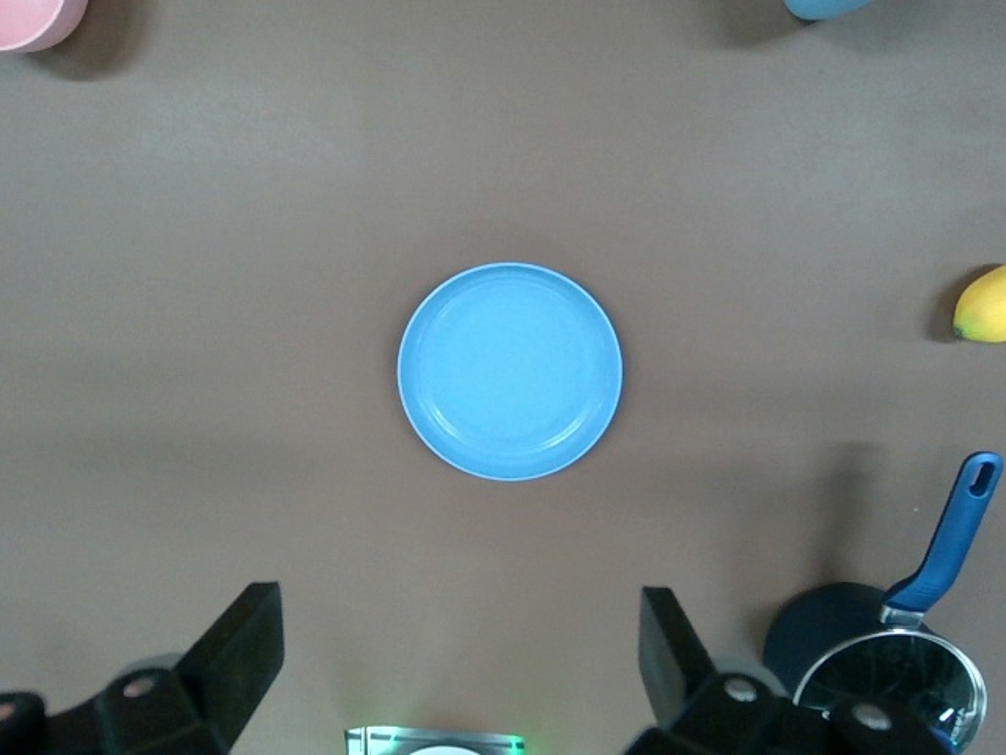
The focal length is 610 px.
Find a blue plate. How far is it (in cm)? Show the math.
Location: (508, 357)
Edges: (398, 371), (621, 371)
Apparent size = 621 - 398 = 223 px
True size: about 20.2 cm
Depth = focal length * true size / apparent size = 610 * 20.2 / 223 = 55.3 cm
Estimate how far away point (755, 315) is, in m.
0.548
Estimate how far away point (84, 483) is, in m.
0.606
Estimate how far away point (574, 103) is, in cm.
50.8
